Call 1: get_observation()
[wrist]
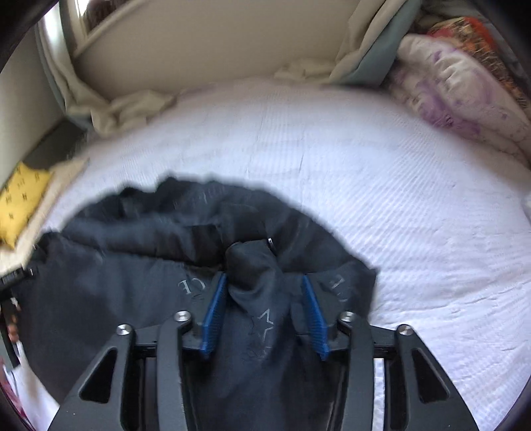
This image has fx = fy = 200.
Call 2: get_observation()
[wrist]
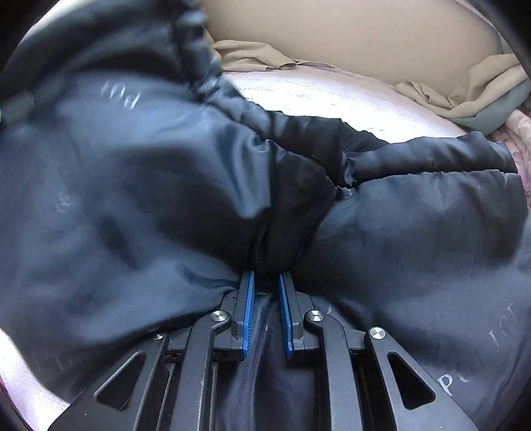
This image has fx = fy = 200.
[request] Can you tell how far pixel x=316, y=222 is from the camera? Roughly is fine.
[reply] 11 cm
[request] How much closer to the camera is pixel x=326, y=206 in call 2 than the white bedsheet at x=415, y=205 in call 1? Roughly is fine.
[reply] 6 cm
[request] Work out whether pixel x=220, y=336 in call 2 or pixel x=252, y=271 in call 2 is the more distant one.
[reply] pixel x=252, y=271 in call 2
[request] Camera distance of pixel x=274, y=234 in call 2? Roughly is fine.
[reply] 11 cm
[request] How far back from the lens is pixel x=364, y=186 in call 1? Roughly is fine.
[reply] 20 cm
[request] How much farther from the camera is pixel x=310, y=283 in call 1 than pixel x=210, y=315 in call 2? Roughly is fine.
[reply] 3 cm
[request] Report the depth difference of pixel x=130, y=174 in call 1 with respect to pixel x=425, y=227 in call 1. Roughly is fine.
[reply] 19 cm
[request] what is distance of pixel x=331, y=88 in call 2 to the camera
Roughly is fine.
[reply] 38 cm
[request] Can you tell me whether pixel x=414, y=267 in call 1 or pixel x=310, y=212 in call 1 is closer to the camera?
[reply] pixel x=414, y=267 in call 1
